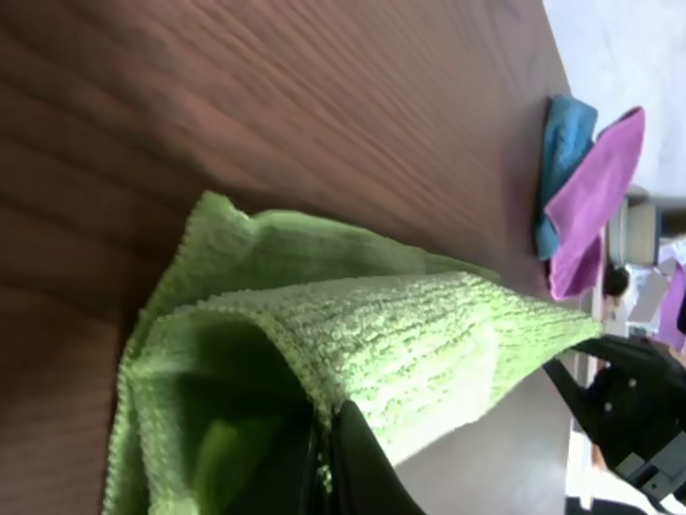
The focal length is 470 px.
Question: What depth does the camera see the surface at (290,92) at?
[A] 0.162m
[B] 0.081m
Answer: [A] 0.162m

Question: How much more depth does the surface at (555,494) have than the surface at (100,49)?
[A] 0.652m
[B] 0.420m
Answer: [A] 0.652m

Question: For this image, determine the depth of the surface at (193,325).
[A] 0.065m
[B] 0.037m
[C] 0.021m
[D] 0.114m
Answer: [D] 0.114m

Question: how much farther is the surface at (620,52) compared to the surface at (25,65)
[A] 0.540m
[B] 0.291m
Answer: [A] 0.540m

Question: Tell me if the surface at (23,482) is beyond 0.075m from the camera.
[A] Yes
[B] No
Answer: [A] Yes

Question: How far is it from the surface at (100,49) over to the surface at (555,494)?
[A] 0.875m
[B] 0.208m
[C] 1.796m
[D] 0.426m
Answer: [A] 0.875m

